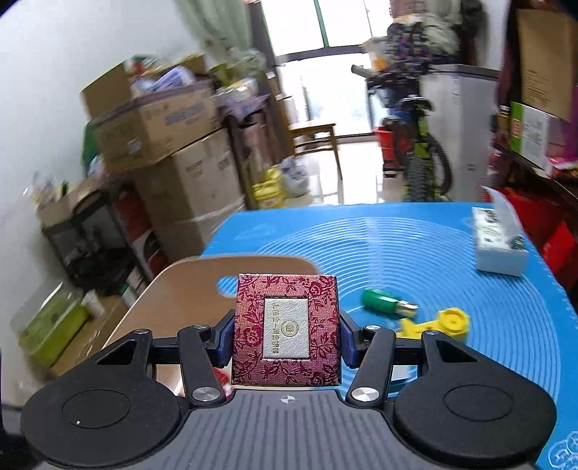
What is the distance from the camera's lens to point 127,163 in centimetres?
76.5

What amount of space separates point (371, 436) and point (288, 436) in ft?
0.055

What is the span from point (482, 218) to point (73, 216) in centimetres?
110.3

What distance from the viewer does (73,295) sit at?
2.466 ft

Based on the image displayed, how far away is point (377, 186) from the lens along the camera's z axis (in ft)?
5.959

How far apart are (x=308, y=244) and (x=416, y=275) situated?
0.687 ft

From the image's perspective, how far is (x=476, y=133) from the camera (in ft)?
3.382

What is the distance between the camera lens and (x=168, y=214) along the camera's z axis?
0.965m

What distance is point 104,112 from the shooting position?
2.136 feet

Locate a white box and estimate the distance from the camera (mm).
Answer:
[500,246], 315 mm

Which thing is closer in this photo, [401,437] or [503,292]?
[401,437]

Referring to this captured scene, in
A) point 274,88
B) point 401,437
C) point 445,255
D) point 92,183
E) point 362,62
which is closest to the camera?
point 401,437

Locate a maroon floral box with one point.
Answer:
(287,331)

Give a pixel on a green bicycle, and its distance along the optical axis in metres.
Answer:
(421, 152), 0.875 metres

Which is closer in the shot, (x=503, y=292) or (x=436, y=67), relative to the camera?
(x=503, y=292)

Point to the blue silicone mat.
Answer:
(415,246)

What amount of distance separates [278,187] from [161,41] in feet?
4.780

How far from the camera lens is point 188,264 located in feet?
1.035

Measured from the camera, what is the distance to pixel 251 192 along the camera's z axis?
1.430m

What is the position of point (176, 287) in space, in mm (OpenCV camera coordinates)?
(-140, 41, 319)

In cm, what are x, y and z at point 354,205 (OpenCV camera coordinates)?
(15.5, -11.1, 59.9)
